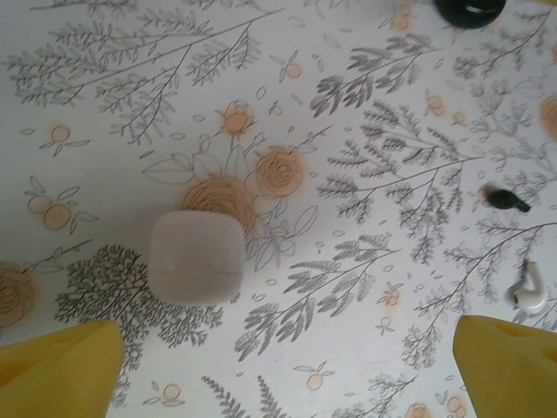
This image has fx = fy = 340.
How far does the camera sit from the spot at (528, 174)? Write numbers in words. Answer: Nine inches.
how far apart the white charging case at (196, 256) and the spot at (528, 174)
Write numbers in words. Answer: Nine inches.
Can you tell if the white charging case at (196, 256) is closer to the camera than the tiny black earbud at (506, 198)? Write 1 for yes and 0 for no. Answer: 1
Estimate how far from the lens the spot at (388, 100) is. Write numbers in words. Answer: Nine inches.
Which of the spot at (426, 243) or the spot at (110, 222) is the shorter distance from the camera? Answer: The spot at (110, 222).
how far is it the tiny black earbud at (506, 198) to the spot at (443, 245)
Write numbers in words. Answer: Two inches.
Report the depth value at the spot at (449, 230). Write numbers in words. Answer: Eight inches.
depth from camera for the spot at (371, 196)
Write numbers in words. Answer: Eight inches.
